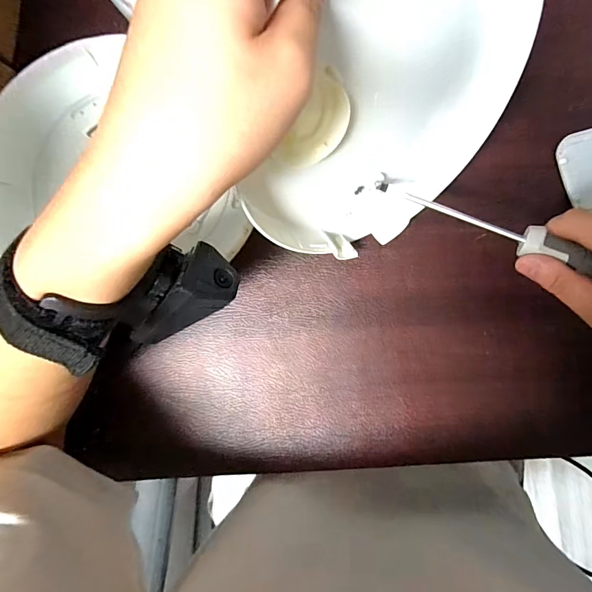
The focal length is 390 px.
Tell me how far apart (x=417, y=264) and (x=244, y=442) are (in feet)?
0.630

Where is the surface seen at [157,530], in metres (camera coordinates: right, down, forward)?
(-0.131, 0.225, 0.435)

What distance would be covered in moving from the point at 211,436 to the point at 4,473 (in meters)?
0.123

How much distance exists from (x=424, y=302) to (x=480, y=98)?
15.9 cm

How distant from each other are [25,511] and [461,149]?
344mm

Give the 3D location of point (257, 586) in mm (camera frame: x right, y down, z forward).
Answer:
(-18, 157, 241)

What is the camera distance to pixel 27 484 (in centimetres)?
23.8

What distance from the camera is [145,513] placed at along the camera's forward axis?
43.1cm

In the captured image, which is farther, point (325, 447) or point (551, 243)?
point (325, 447)

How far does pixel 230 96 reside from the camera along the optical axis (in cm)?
11.8

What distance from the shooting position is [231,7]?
0.109 metres

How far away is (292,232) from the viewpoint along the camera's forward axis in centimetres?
25.1

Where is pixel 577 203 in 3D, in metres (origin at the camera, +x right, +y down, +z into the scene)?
(0.233, -0.076, 0.285)

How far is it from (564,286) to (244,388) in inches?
9.30

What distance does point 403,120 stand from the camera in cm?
26.9

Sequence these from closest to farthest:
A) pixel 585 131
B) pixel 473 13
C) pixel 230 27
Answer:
pixel 230 27 → pixel 473 13 → pixel 585 131

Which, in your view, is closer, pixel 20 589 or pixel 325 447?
pixel 20 589

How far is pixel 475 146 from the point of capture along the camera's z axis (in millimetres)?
269

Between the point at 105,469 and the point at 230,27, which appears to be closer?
the point at 230,27

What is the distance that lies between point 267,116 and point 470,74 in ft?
0.645

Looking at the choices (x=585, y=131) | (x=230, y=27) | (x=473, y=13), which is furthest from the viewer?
(x=585, y=131)

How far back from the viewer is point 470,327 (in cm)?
29.9

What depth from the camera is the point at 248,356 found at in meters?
0.320
